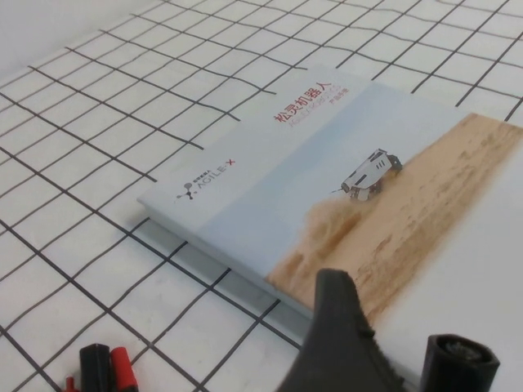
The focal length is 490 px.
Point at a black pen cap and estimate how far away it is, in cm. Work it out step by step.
Location: (458, 364)
Edge pixels: (424, 363), (499, 363)
Apparent span = 499 - 424 = 75 px
Real span ~ 1.8 cm
Distance = focal length * real span / apparent span = 490 * 1.8 / 75 = 11.8 cm
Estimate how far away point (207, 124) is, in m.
0.423
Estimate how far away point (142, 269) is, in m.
0.315
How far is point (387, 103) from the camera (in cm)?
39.1
